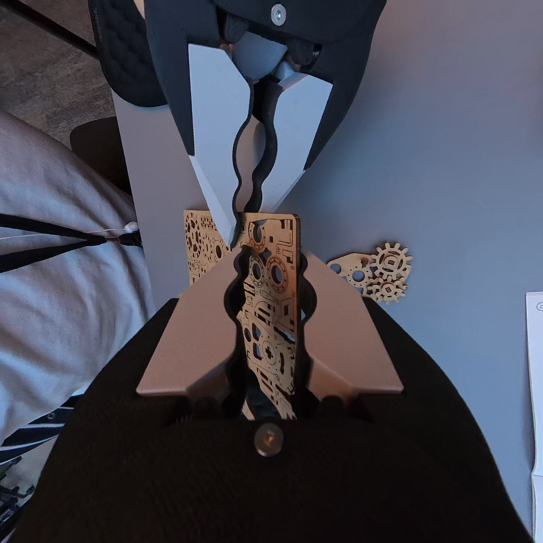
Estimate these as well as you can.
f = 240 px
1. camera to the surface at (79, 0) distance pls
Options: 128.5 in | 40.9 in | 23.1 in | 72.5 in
40.9 in
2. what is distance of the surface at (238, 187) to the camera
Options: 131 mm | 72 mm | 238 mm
131 mm
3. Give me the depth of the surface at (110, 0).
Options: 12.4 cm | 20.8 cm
20.8 cm
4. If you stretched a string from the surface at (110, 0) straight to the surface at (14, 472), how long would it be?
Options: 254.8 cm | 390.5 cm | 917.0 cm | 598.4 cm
390.5 cm
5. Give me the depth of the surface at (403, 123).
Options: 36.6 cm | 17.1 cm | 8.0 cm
17.1 cm
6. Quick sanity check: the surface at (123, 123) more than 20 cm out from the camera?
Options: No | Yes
Yes
